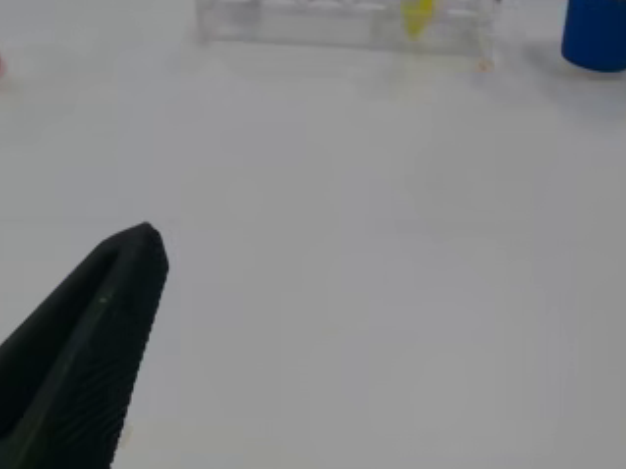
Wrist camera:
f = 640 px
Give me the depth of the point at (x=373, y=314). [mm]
302 mm
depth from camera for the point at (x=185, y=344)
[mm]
289 mm
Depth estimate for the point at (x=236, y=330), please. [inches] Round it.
12 in
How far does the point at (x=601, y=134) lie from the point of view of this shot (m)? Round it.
0.43 m
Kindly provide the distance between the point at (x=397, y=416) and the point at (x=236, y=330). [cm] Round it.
8 cm
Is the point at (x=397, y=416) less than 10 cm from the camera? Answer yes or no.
no
